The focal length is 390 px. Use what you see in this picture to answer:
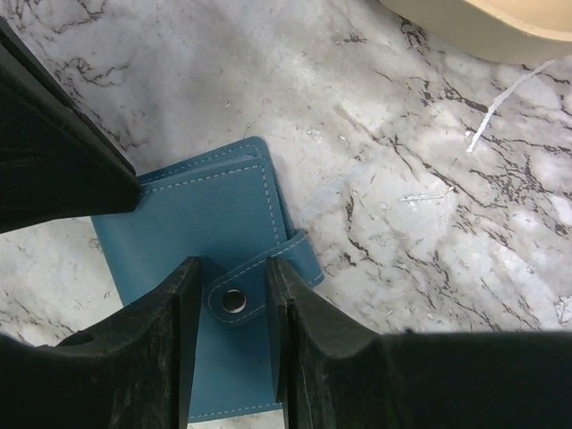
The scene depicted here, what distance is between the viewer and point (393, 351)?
0.033 meters

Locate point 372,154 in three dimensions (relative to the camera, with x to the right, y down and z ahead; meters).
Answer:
(0.033, -0.023, 0.154)

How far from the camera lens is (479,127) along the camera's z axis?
0.148 metres

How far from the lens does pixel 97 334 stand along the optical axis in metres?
0.072

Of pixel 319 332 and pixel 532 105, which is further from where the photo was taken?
pixel 532 105

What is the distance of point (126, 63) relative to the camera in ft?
0.517

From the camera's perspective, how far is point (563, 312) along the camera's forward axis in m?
0.156

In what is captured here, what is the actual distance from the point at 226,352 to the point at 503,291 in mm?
111

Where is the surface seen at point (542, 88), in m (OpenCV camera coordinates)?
(0.090, -0.044, 0.144)

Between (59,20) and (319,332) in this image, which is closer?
(319,332)

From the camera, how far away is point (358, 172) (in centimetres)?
15.5

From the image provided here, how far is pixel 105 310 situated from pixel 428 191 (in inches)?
6.06

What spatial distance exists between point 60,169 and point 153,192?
37mm

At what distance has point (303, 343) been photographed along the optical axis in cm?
6.9

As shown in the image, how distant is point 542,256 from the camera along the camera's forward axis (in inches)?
6.04

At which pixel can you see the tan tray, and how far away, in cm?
[495,27], 10.7 cm

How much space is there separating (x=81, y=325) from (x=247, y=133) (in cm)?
12.5
